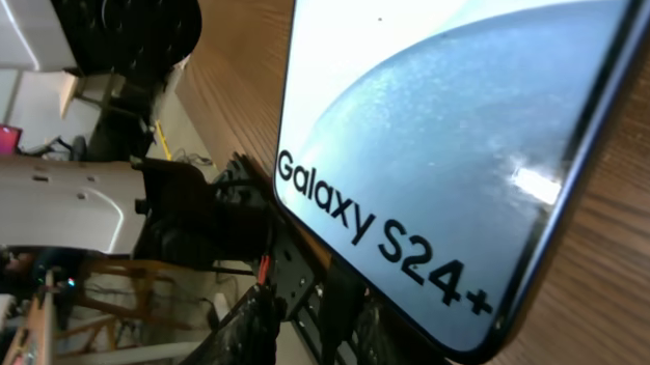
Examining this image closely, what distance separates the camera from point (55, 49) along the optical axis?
16.4 cm

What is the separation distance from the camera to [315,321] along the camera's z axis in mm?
322

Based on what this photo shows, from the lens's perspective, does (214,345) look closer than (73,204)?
Yes

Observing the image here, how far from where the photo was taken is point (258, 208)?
1.204ft

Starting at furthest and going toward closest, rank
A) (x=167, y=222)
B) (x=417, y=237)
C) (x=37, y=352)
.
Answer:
1. (x=37, y=352)
2. (x=167, y=222)
3. (x=417, y=237)

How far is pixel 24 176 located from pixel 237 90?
37.7 centimetres

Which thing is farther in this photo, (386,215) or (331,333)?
(331,333)

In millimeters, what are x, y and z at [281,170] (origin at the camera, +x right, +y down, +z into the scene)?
(-13, -4, 99)

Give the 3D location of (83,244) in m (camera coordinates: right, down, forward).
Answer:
(-0.184, 0.047, 0.254)

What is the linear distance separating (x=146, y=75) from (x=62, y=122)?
4307mm

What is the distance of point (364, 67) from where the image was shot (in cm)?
7.0

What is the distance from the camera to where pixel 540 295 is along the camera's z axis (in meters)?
0.217

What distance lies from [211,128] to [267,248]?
32.5cm

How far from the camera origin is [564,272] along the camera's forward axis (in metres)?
0.211

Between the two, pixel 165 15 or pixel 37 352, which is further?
pixel 37 352

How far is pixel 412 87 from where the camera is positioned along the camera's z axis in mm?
61

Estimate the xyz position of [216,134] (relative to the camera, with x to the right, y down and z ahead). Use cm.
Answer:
(-18.8, -8.4, 58.3)

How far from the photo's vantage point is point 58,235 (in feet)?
0.800

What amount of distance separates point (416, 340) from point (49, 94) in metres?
4.447

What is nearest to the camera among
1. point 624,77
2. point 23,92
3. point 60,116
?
point 624,77

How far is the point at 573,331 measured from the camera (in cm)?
20.2

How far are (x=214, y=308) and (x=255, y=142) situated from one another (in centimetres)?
184.1

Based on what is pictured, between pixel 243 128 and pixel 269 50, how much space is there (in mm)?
127
